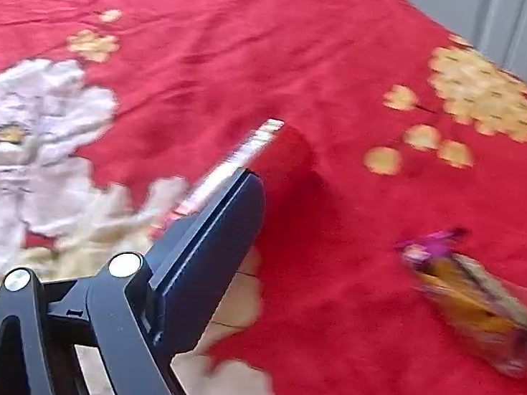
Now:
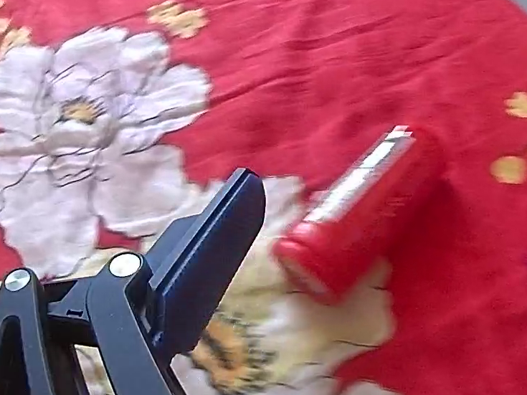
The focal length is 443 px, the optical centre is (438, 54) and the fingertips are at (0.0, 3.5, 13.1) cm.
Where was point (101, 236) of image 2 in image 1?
[27, 238]
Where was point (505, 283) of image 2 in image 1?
[371, 269]
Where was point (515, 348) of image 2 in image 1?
[379, 333]
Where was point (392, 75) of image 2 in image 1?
[276, 79]
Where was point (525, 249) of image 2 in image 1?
[395, 236]
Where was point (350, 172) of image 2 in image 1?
[216, 168]
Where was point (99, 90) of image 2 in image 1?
[26, 115]
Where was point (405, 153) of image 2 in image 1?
[268, 149]
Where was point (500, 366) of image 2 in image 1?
[363, 350]
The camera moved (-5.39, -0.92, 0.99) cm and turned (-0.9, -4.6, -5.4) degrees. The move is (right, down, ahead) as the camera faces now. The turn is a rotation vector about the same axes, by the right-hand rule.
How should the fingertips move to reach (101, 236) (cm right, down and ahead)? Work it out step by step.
Same point in image 1: (27, 238)
Lens distortion: too large to triangulate
Depth by eye ≈ 13.7 cm
Right of the camera ≈ -14.6 cm
Down from the camera ≈ 7.9 cm
Offset = (right, down, depth) - fingertips = (-14.6, 7.9, 13.7) - (0.0, 3.5, 13.1) = (-14.6, 4.4, 0.6) cm
Would closing now pinch that exact spot? no
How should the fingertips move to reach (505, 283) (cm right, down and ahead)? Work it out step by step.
Same point in image 1: (371, 269)
Lens distortion: too large to triangulate
Depth by eye ≈ 17.4 cm
Right of the camera ≈ 2.9 cm
Down from the camera ≈ 10.0 cm
Offset = (right, down, depth) - fingertips = (2.9, 10.0, 17.4) - (0.0, 3.5, 13.1) = (2.9, 6.5, 4.3) cm
Would closing now pinch that exact spot? no
